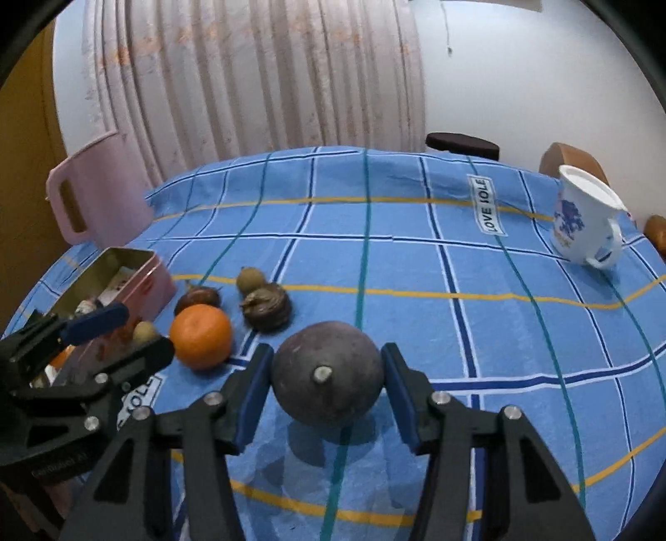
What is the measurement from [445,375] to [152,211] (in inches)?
22.25

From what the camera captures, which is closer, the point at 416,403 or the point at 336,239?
the point at 416,403

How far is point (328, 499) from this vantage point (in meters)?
0.094

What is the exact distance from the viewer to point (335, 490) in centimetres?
9.8

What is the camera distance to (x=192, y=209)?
0.386 m

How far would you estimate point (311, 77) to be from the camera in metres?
1.045

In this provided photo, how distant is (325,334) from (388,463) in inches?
3.12

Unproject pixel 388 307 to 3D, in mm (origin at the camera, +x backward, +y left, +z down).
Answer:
(-186, -47, 17)

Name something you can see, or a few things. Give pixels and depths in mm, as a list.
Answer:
- dark purple fruit (328, 373): 87 mm
- blue checked worktop (416, 271): 213 mm

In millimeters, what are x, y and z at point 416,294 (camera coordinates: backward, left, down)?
(-192, -72, 8)

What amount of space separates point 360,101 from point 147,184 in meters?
1.414

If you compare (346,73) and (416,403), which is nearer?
(416,403)

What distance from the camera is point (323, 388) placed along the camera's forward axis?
8.7cm

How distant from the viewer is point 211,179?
0.387 metres

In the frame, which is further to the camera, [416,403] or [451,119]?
[451,119]

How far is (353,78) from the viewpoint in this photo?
4.120 feet

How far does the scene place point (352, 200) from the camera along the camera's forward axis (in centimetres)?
31.6

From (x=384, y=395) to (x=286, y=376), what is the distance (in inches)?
2.77
